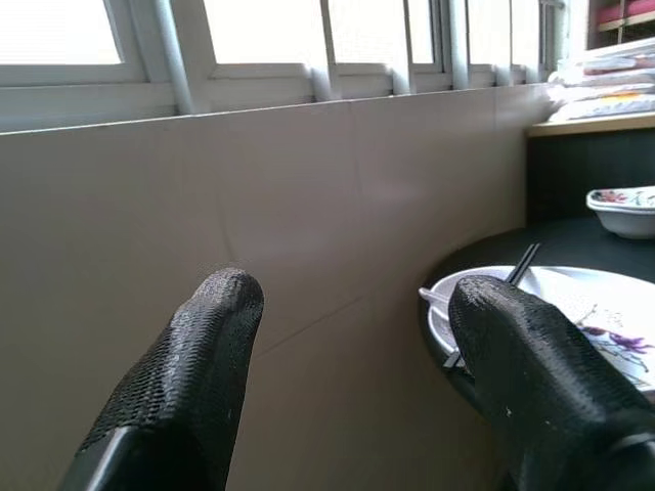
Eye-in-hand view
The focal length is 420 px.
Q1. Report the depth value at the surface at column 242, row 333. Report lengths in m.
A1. 0.084

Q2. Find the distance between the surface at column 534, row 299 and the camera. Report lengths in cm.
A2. 8.1

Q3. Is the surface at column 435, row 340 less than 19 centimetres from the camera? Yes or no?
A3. No.

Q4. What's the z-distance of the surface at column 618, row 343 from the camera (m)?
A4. 0.350

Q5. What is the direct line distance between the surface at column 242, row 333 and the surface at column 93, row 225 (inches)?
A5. 9.3

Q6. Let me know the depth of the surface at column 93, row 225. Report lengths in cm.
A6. 27.3

